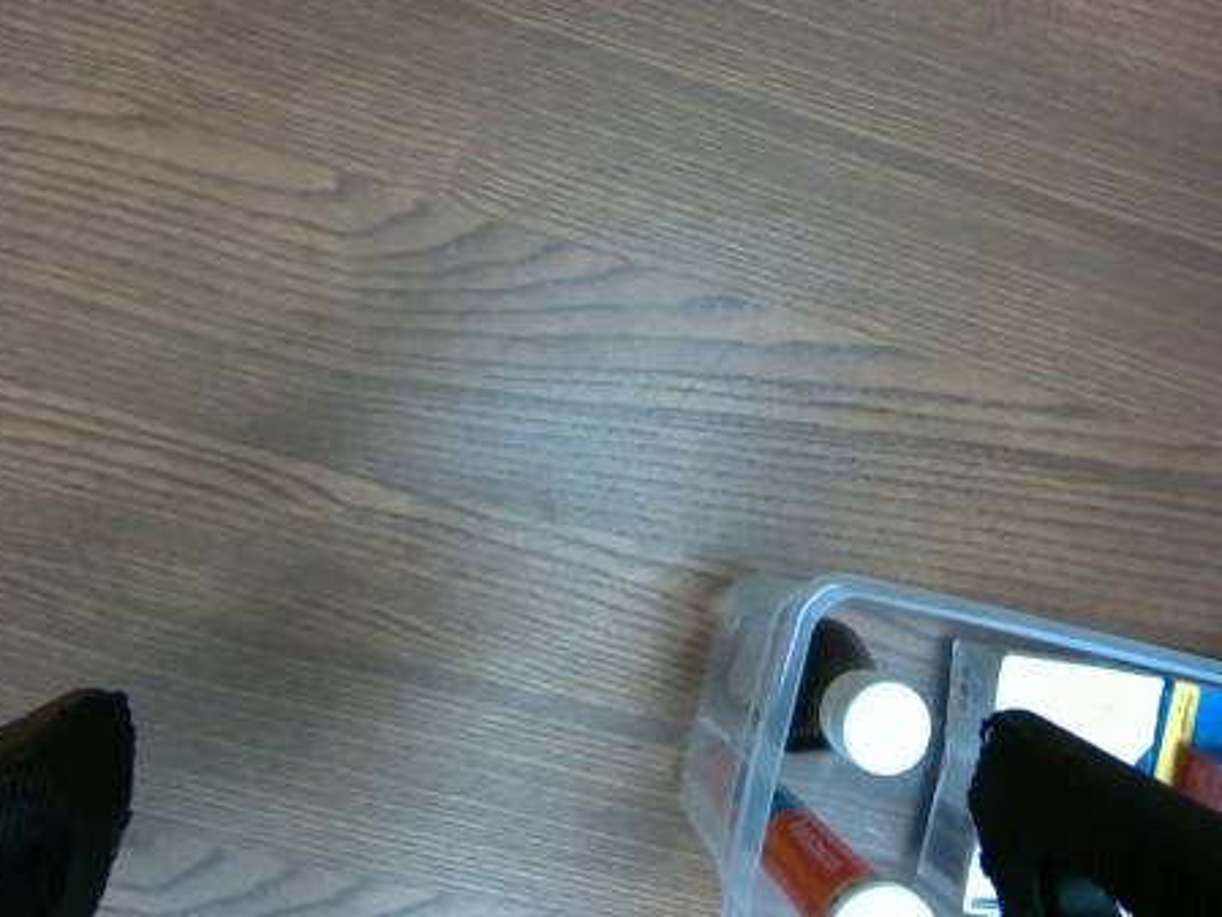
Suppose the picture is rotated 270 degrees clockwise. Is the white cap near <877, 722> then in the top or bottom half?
top
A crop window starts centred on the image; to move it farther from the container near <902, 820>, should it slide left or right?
left
